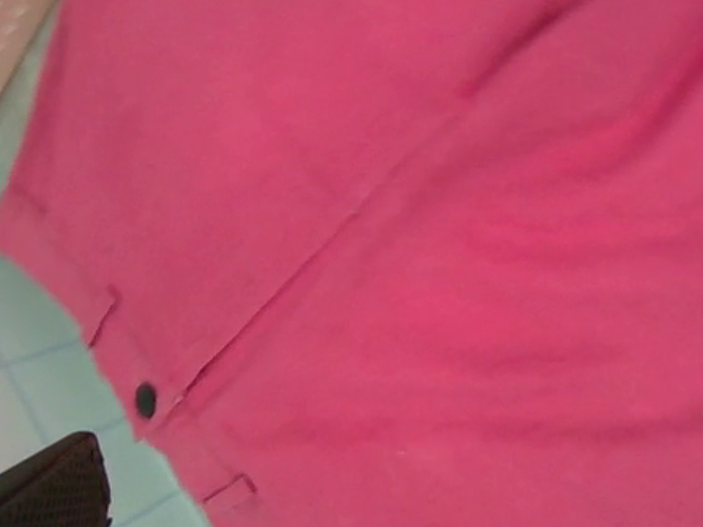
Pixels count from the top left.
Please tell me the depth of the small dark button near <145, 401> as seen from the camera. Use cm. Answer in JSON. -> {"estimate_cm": 41.7}
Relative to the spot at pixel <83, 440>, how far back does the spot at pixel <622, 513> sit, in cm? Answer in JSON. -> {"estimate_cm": 17.3}
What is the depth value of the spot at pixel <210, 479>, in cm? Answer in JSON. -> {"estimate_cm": 39.9}
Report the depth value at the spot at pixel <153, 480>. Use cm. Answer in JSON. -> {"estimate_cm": 47.4}
